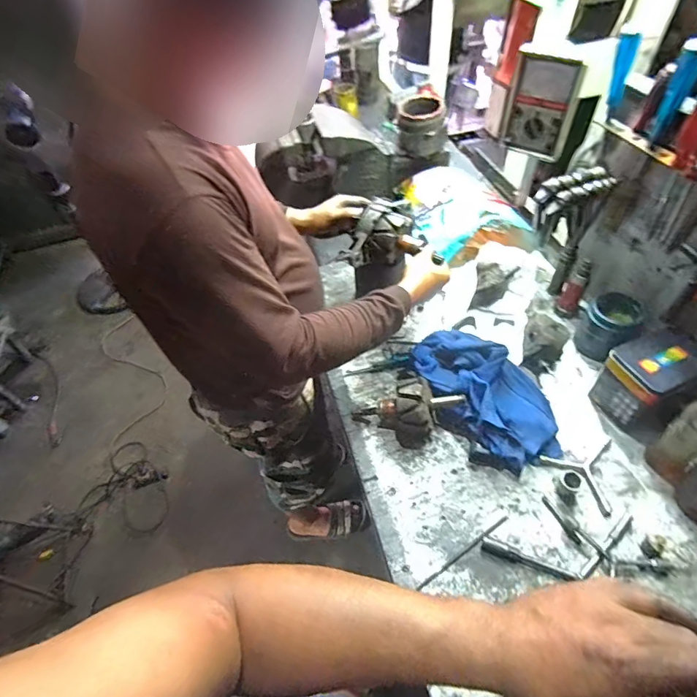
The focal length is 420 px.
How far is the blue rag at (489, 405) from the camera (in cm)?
73.8
